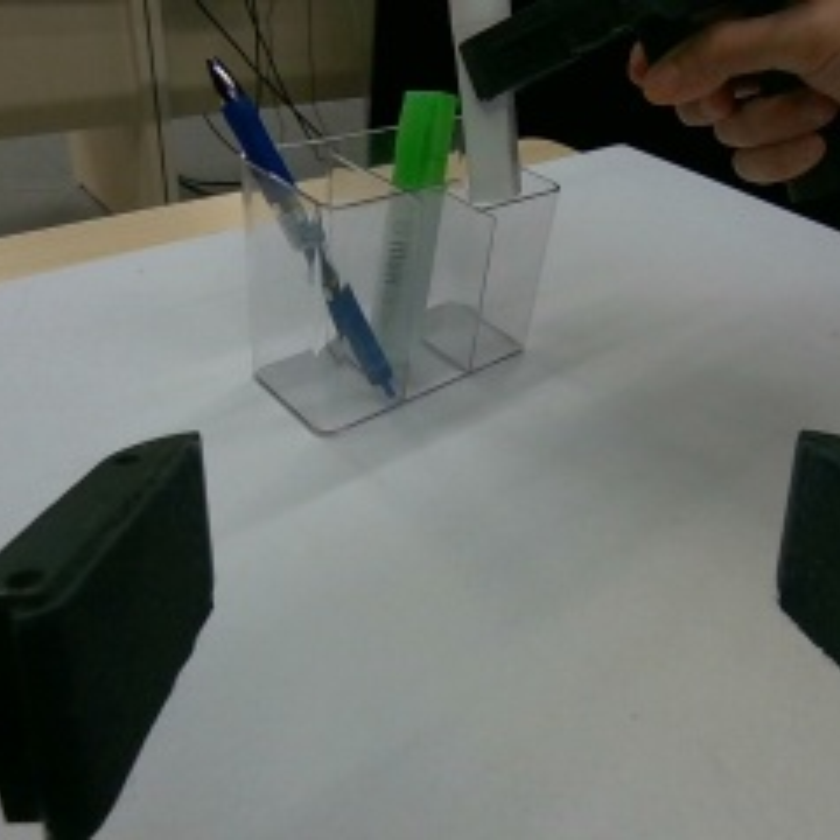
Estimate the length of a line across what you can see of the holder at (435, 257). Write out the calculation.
Physical size ≈ 13.1 cm
Edges: (251, 288), (541, 269)
Apparent size = √((541 − 251)² + (288 − 269)²) = 291 px
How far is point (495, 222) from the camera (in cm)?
31.1
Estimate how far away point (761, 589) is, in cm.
27.6
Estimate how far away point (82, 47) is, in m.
1.48
